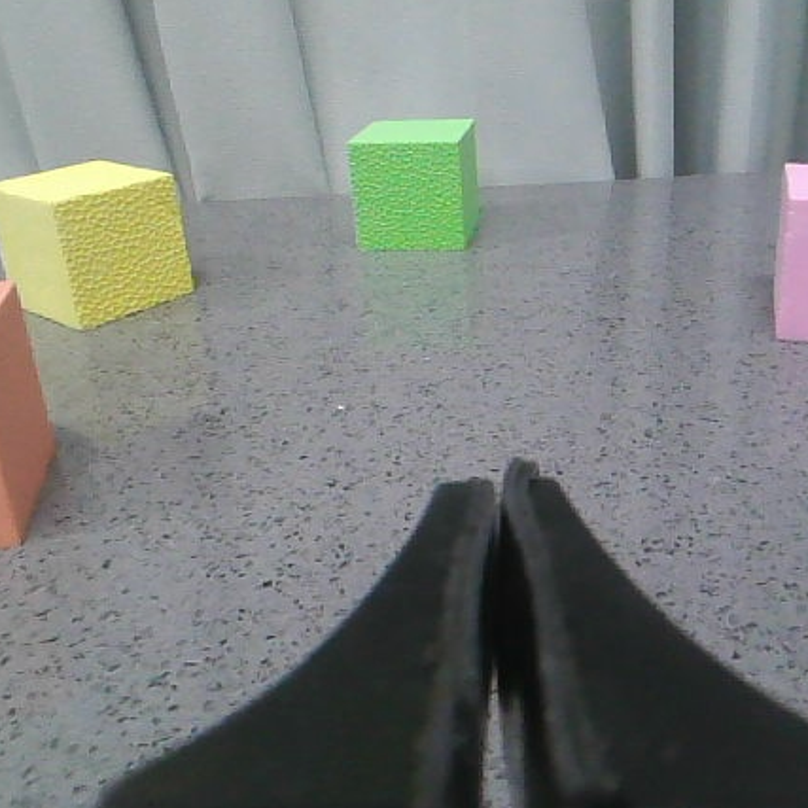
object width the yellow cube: 3 inches.
